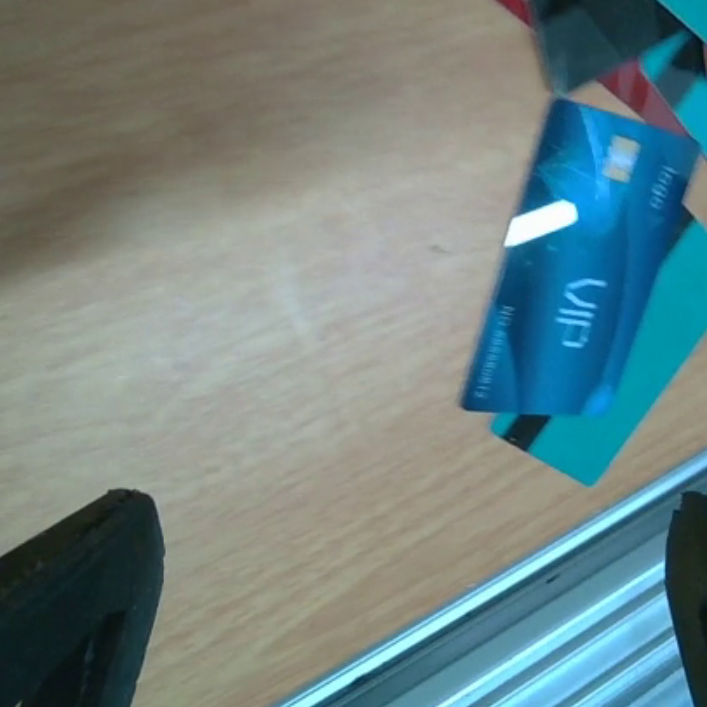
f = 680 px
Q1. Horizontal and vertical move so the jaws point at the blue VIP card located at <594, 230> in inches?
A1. 1.9 inches to the right, 0.2 inches up

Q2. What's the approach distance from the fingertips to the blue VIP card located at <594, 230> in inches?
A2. 4.0 inches

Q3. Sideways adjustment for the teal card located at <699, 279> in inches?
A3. 3.4 inches to the right

